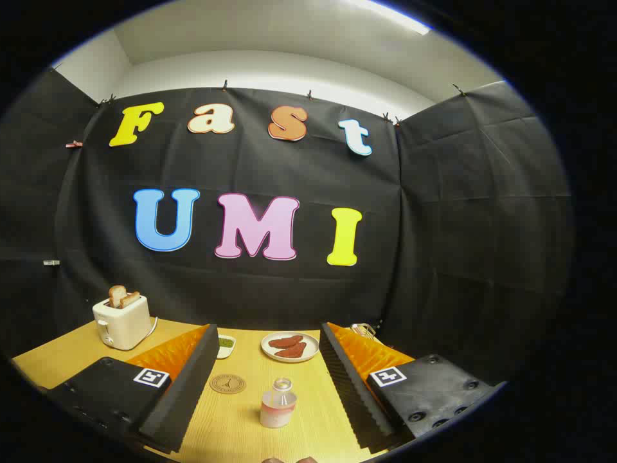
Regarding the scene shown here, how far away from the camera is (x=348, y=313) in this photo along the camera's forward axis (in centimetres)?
94.2

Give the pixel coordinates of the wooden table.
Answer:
[236,424]

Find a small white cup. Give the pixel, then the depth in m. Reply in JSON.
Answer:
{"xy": [226, 345], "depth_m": 0.545}

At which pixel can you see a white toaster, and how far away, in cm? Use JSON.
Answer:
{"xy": [122, 319], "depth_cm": 35.9}

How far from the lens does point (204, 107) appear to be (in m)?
0.805

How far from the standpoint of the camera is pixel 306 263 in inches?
35.06

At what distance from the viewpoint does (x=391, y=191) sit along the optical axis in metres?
1.056

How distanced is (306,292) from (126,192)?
983 mm

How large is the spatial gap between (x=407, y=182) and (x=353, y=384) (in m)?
1.187

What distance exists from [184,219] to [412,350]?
1232 millimetres

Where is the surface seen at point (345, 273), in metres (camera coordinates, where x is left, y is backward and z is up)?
(-0.174, -0.943, -0.218)

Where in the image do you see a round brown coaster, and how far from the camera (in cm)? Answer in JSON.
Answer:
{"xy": [227, 384], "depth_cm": 34.1}

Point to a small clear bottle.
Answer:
(278,404)

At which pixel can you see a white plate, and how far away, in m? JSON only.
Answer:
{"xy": [290, 347], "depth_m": 0.602}

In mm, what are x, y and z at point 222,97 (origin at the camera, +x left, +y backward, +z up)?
(415, -836, 836)

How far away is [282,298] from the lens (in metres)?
0.852

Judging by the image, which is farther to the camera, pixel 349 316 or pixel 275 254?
pixel 349 316

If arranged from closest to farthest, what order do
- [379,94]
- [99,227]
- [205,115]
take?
[99,227] < [205,115] < [379,94]

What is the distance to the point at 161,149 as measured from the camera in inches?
28.74

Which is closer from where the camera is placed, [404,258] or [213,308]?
[213,308]

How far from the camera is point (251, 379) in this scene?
385 millimetres

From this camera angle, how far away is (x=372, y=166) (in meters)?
1.038

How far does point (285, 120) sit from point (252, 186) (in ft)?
1.511
